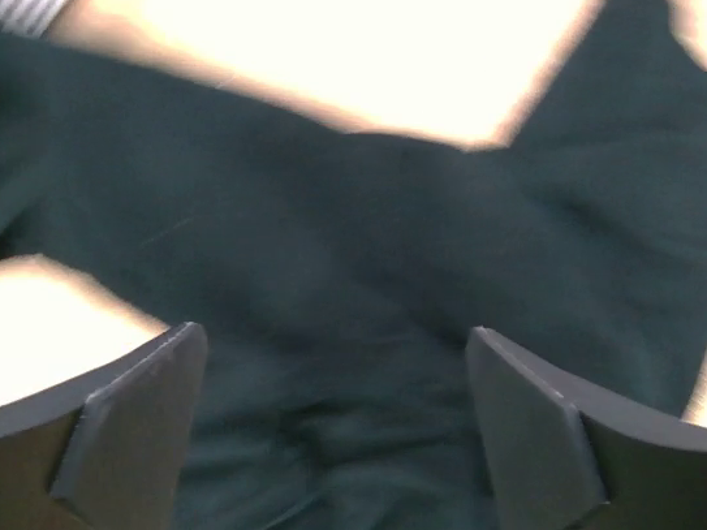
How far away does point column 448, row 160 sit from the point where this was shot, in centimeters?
I'd say 28.3 cm.
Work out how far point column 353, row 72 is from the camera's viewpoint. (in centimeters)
It's 33.1 cm away.
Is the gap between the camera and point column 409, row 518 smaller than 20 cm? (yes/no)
No.
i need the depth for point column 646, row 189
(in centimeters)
Point column 646, row 189 sits about 27.1 cm away.
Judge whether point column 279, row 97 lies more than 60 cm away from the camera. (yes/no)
No.
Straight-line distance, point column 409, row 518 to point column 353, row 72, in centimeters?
Somewhere around 27.1 cm.
